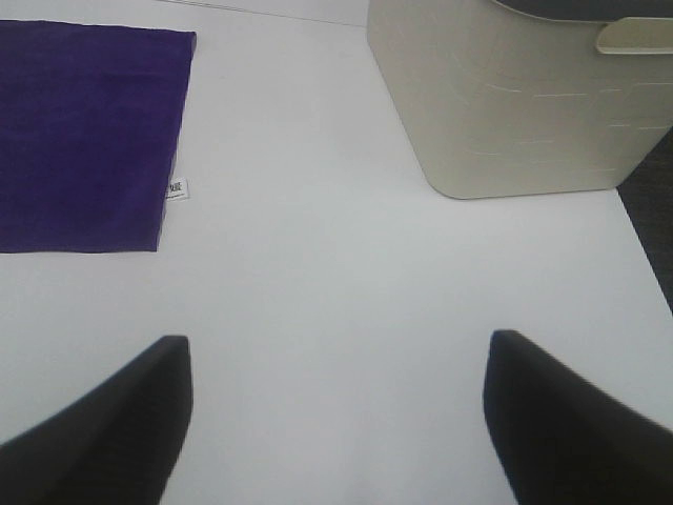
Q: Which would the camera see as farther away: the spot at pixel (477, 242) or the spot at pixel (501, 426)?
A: The spot at pixel (477, 242)
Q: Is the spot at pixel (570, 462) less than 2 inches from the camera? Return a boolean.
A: False
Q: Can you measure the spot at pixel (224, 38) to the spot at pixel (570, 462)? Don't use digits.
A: Twenty-four inches
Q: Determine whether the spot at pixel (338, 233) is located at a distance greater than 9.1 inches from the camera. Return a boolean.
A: True
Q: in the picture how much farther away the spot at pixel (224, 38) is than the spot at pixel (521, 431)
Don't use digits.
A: Twenty inches
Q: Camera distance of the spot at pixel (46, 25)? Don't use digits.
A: Twenty-two inches
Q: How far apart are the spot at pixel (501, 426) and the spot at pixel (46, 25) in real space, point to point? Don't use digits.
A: Twenty-five inches
